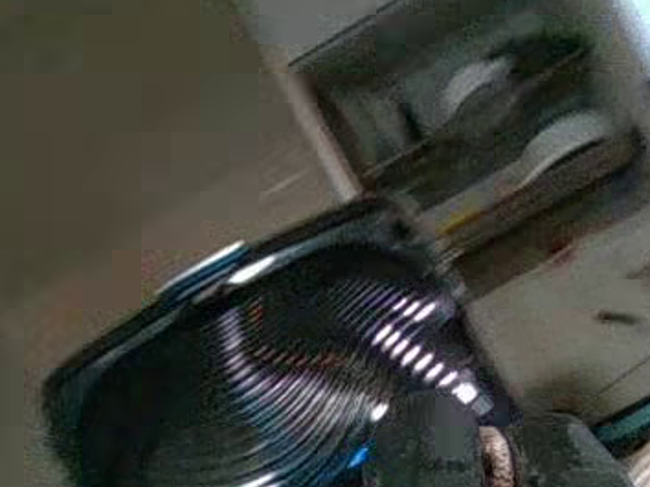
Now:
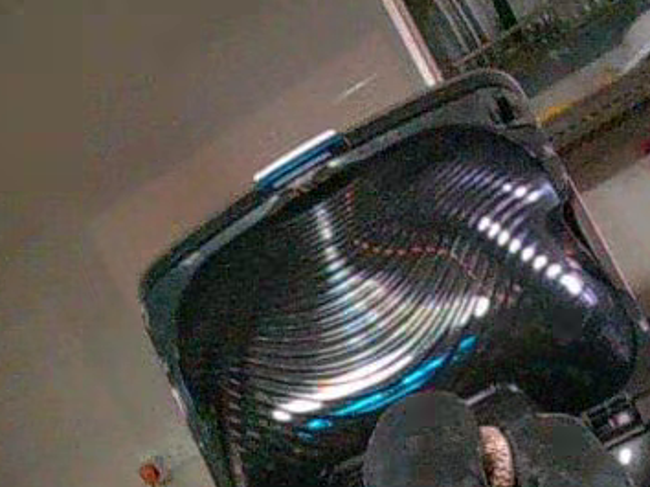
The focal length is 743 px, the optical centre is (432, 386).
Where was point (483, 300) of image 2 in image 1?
[380, 410]
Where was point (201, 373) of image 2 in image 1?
[101, 482]
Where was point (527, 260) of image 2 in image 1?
[420, 371]
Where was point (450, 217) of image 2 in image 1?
[349, 329]
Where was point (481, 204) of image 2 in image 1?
[378, 317]
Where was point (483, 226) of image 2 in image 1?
[379, 339]
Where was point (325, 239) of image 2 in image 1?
[231, 349]
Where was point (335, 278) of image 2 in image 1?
[239, 387]
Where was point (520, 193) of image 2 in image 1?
[414, 308]
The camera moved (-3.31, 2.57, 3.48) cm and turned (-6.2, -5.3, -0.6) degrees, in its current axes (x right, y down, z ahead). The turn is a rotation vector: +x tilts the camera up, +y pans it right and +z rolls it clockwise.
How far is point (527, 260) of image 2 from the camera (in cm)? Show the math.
Same point in image 1: (420, 371)
Lens distortion: small
Corrected for the turn = (420, 371) rotated by (6.2, 5.3, 0.6) degrees = (490, 290)
Shift in x = 490 - 527 = -37 px
Pixels from centre = 490 - 432 = 58 px
Depth = (focal length × move right - pixels from centre × move ahead) / shift = (743 × (-3.31) - 58 × 3.48) / (-37) = (-2459.33 - 201.84) / (-37) = -2661.17 / (-37) = 71.9 cm
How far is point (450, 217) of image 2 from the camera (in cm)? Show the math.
Same point in image 1: (349, 329)
Lens distortion: small
Corrected for the turn = (349, 329) rotated by (6.2, 5.3, 0.6) degrees = (418, 247)
Shift in x = 418 - 450 = -32 px
Pixels from centre = 418 - 432 = -14 px
Depth = (focal length × move right - pixels from centre × move ahead) / shift = (743 × (-3.31) - (-14) × 3.48) / (-32) = (-2459.33 - (-48.72)) / (-32) = -2410.61 / (-32) = 75.3 cm
